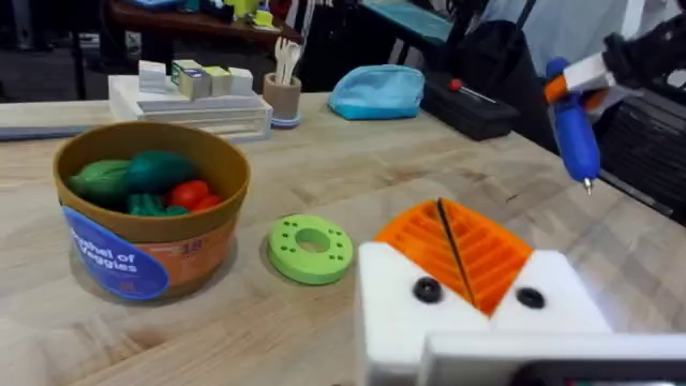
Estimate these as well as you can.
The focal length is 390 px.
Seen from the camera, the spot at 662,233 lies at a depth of 710 millimeters.
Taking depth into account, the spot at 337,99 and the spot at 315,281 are 437 millimeters apart.
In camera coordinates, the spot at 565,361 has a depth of 83 millimeters.
